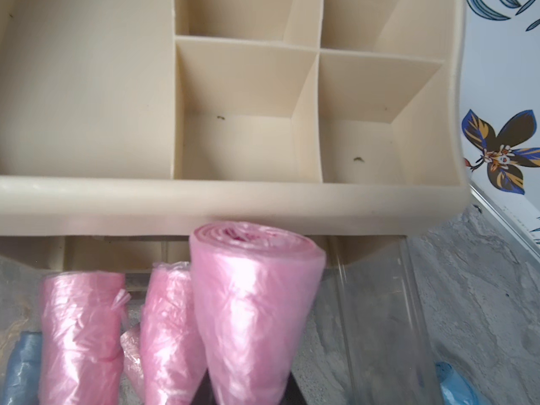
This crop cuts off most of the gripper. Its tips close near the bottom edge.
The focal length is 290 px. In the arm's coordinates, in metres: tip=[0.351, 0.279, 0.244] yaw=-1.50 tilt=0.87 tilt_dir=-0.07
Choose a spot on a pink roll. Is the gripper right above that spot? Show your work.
Pink roll: at (251, 312)
Where the gripper would land: (251, 380)
Gap right in the image ≈ -0.006 m
Gap up in the image ≈ 0.017 m
Image right, in the arm's axes = (cos(yaw), sin(yaw)) = (cos(-1.50), sin(-1.50)) = (0.071, -0.997)
Image up, in the arm's axes = (-sin(yaw), cos(yaw)) = (0.997, 0.071)
Move = gap right × image right + gap up × image up = -0.006 × (0.071, -0.997) + 0.017 × (0.997, 0.071) = (0.017, 0.007) m
Goal = tip + move = (0.351, 0.279) + (0.017, 0.007) = (0.368, 0.286) m
Length of the move = √(0.017² + 0.007²) = 0.018 m
Lined up (within 0.02 m)? 0.018 < 0.02, so yes
